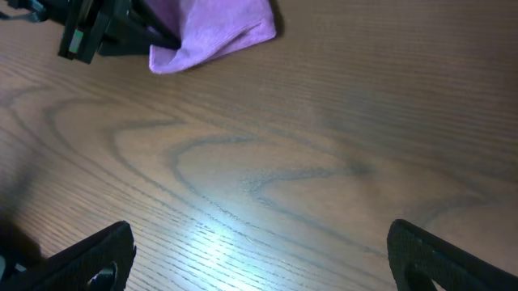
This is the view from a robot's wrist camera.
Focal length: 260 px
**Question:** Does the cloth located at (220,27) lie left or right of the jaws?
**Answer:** left

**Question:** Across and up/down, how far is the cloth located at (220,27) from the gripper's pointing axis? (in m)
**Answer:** 0.040 to the left, 0.069 up

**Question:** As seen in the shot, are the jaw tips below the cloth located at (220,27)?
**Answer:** yes

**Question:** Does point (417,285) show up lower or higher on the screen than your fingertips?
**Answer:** lower

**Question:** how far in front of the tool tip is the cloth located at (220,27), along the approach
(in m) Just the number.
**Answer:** 0.234

